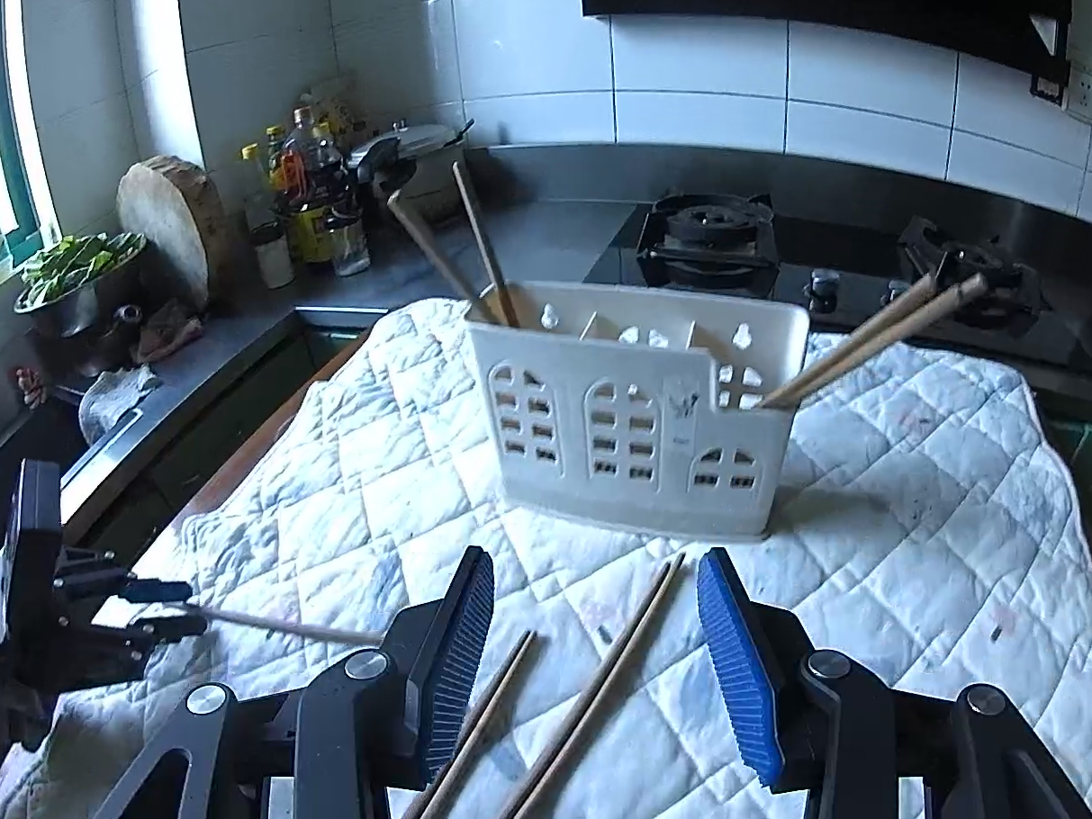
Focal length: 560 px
If I'm looking through this camera, how far away is the white utensil caddy (mm)?

307 millimeters

How much is the width of the white utensil caddy (mm)?

182 millimeters

From the camera's point of view, which is nearer: the round wooden block or the white quilted cloth?

the white quilted cloth

The white utensil caddy at [625, 413] from the round wooden block at [169, 202], distance (mm)?

822 millimeters

